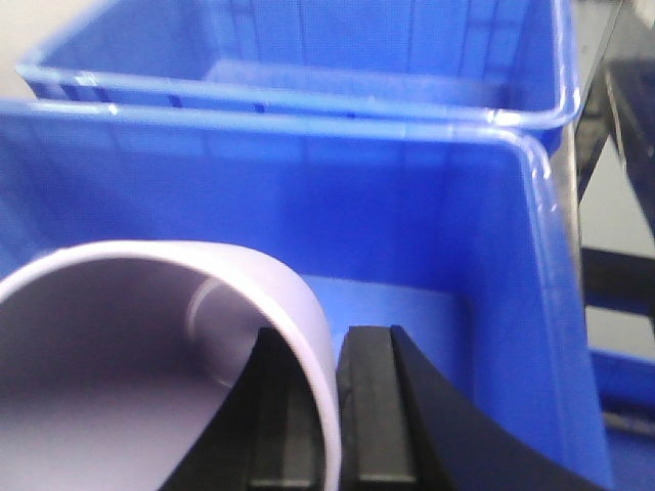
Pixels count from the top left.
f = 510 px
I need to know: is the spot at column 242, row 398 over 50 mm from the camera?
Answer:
Yes
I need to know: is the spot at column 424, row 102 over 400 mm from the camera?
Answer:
Yes
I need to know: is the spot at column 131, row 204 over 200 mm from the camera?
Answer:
Yes
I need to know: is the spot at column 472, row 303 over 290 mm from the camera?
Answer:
Yes
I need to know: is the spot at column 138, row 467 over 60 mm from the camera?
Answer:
Yes
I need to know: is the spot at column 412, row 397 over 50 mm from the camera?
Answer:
Yes
